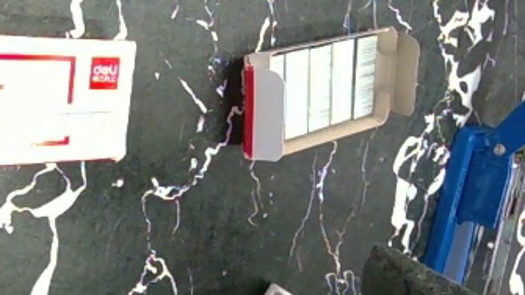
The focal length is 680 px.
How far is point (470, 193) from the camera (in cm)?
35.3
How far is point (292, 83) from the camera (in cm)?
26.3
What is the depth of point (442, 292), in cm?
10.8
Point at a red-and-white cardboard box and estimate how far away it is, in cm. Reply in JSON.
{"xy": [0, 101], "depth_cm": 18.7}
